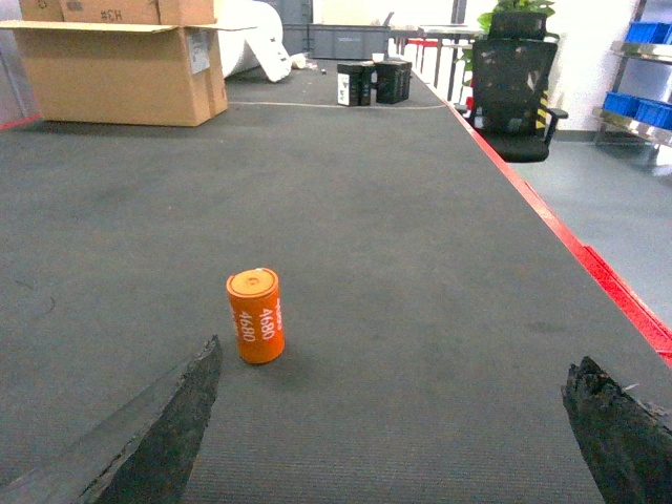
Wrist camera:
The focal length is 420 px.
Measured along its longest side, the orange cap located at (x=256, y=316) is about 4 inches.
